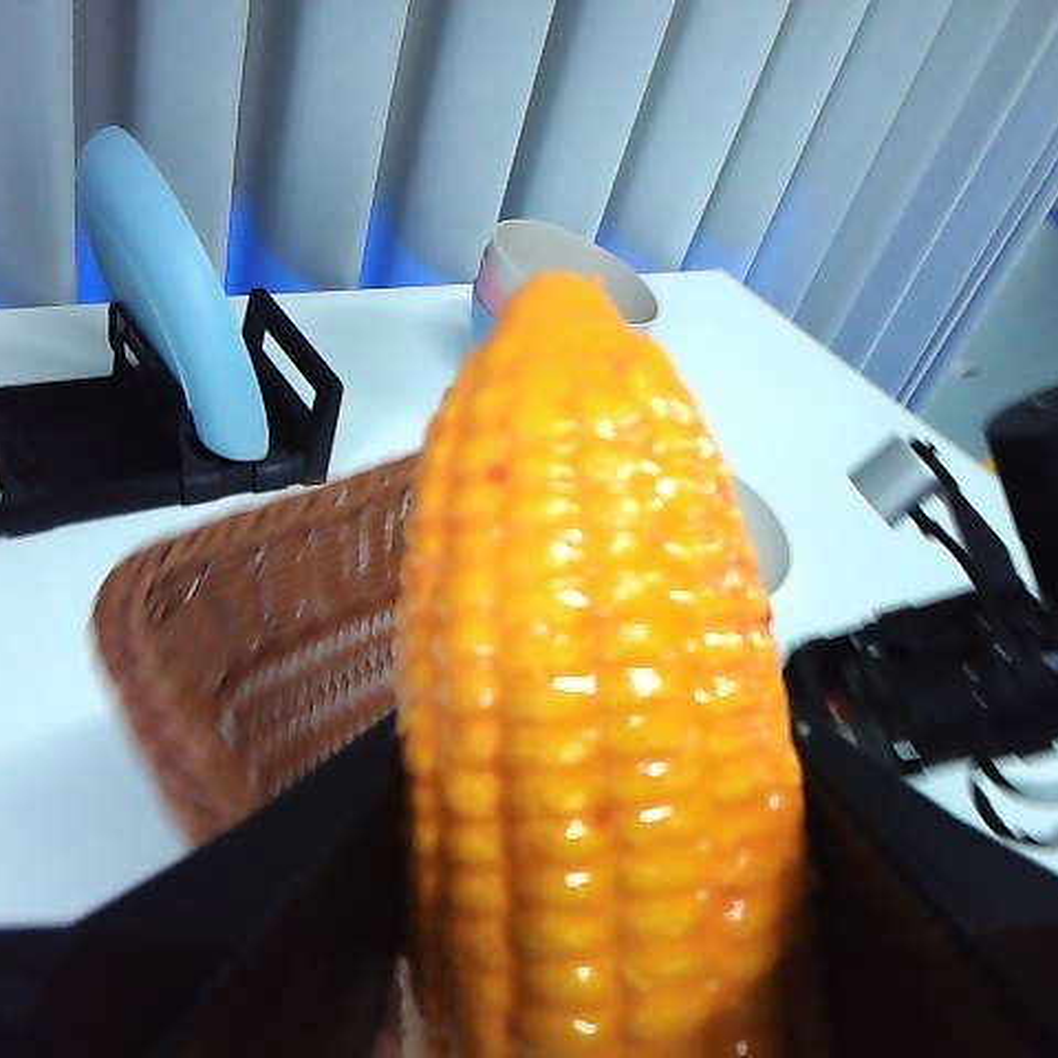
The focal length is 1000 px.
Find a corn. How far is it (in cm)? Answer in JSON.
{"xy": [596, 704], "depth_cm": 9.2}
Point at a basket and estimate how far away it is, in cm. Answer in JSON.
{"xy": [261, 642], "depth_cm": 40.3}
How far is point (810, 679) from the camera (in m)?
0.385
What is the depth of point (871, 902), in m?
0.094
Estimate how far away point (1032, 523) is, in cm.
35.0
